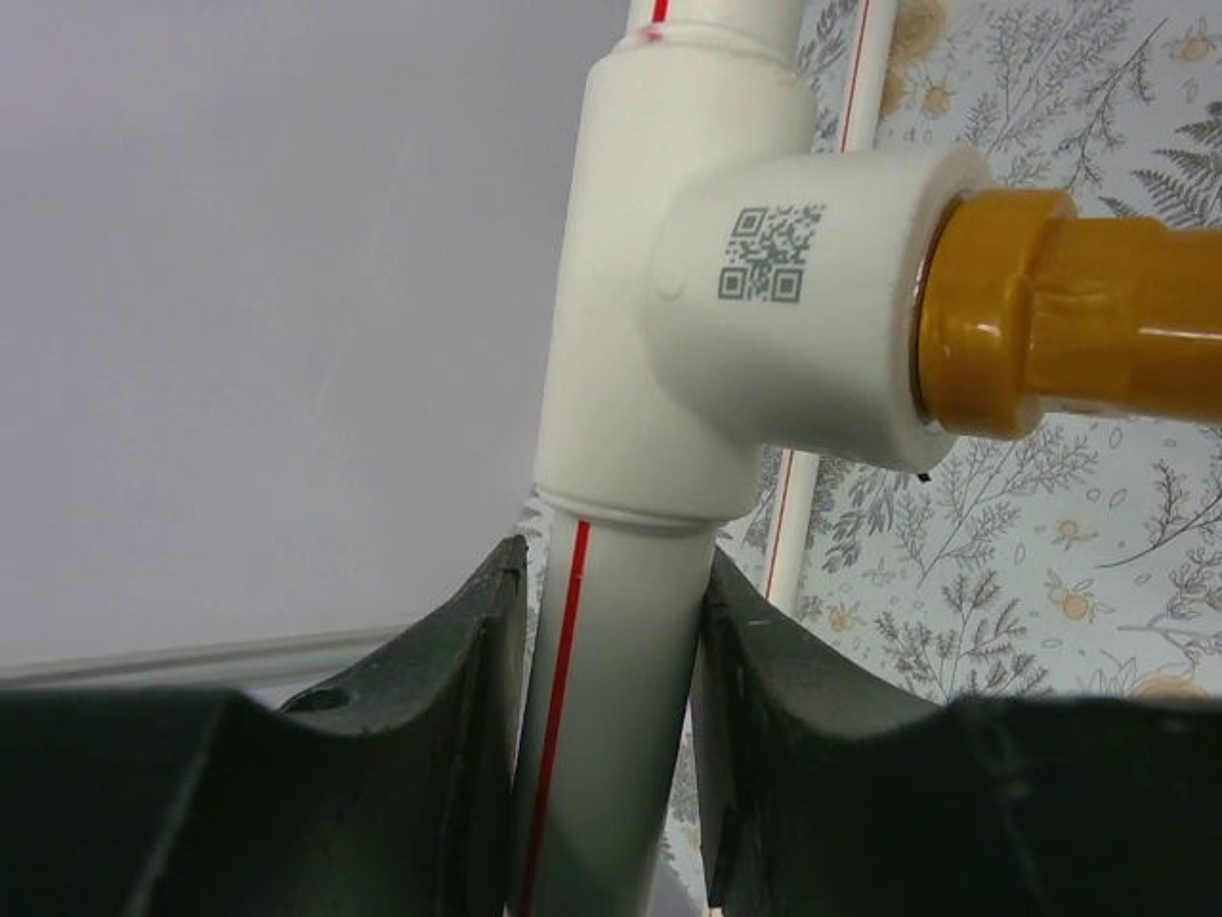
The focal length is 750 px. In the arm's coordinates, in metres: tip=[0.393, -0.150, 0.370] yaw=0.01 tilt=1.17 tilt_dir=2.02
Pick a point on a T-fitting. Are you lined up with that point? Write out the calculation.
T-fitting: pixel (764, 251)
Where the gripper would land if lowered straight down: (1087, 551)
Offset right in the image: about 0.059 m, ignoring height (the point only appears left of the landing spot because of the viewpoint)
Offset up in the image: about 0.037 m
Image right, in the arm's axes = (cos(yaw), sin(yaw)) = (cos(0.01), sin(0.01)) = (1.000, 0.010)
Image up, in the arm's axes = (-sin(yaw), cos(yaw)) = (-0.010, 1.000)
Move = offset right * image right + offset up * image up = 0.059 * (1.000, 0.010) + 0.037 * (-0.010, 1.000) = (0.059, 0.038) m
Target = tip + move = (0.393, -0.150) + (0.059, 0.038) = (0.452, -0.112) m
Distance to move = sqrt(0.059^2 + 0.038^2) = 0.070 m
Lined up (within 0.02 m)? 0.070 >= 0.02, so no
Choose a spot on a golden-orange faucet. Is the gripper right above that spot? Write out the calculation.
Golden-orange faucet: pixel (1089, 316)
Where the gripper would land if lowered straight down: (1087, 551)
Offset right in the image: about 0.090 m
Offset up in the image: about 0.025 m
Image right, in the arm's axes = (cos(yaw), sin(yaw)) = (cos(0.01), sin(0.01)) = (1.000, 0.010)
Image up, in the arm's axes = (-sin(yaw), cos(yaw)) = (-0.010, 1.000)
Move = offset right * image right + offset up * image up = 0.090 * (1.000, 0.010) + 0.025 * (-0.010, 1.000) = (0.090, 0.026) m
Target = tip + move = (0.393, -0.150) + (0.090, 0.026) = (0.483, -0.124) m
Distance to move = sqrt(0.090^2 + 0.026^2) = 0.094 m
Lined up (within 0.02 m)? 0.094 >= 0.02, so no
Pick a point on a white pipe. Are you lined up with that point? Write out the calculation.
White pipe: pixel (602, 726)
Where the gripper would land if lowered straight down: (1087, 551)
Offset right in the image: about 0.024 m, ignoring height (the point only appears left of the landing spot because of the viewpoint)
Offset up in the image: about -0.024 m
Image right, in the arm's axes = (cos(yaw), sin(yaw)) = (cos(0.01), sin(0.01)) = (1.000, 0.010)
Image up, in the arm's axes = (-sin(yaw), cos(yaw)) = (-0.010, 1.000)
Move = offset right * image right + offset up * image up = 0.024 * (1.000, 0.010) + (-0.024) * (-0.010, 1.000) = (0.024, -0.024) m
Target = tip + move = (0.393, -0.150) + (0.024, -0.024) = (0.417, -0.174) m
Distance to move = sqrt(0.024^2 + (-0.024)^2) = 0.034 m
Lined up (within 0.02 m)? 0.034 >= 0.02, so no
